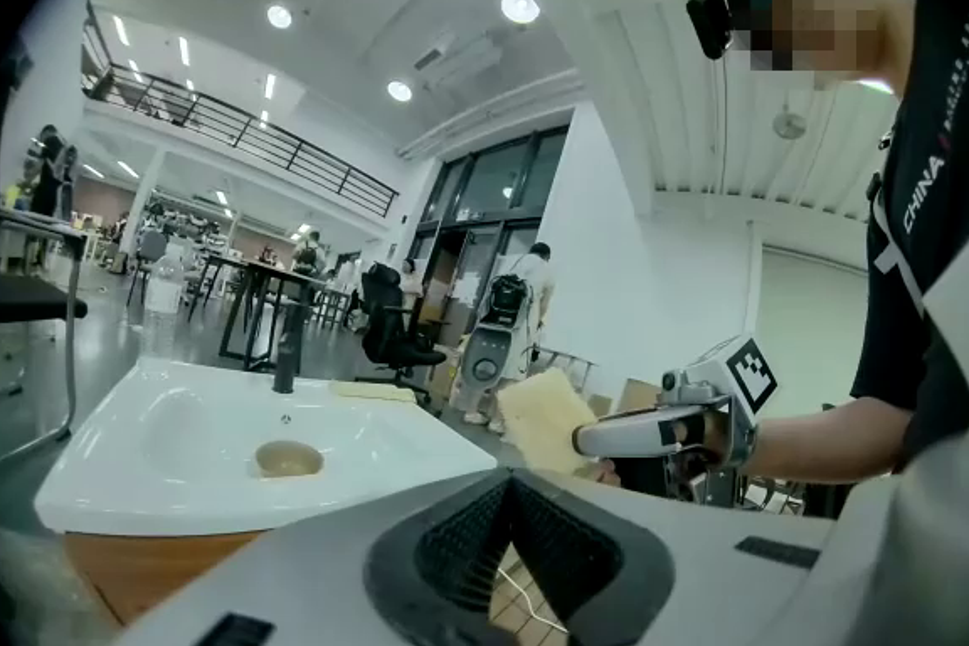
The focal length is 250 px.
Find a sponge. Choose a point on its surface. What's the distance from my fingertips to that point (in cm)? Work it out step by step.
Where the fingertips would meet: at (526, 461), depth ≈ 11.0 cm
Sponge: at (545, 416), depth ≈ 20.5 cm
Forward = object depth - fingertip depth = 20.5 - 11.0 = 9.5 cm
Right of the fingertips ≈ 2.3 cm
Down from the fingertips ≈ 0.6 cm
Distance = √(forward² + right² + down²) = √(9.5² + 2.3² + 0.6²) = 9.8 cm
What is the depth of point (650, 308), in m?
2.169
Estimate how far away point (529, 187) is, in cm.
369.2
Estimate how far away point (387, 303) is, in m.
1.978
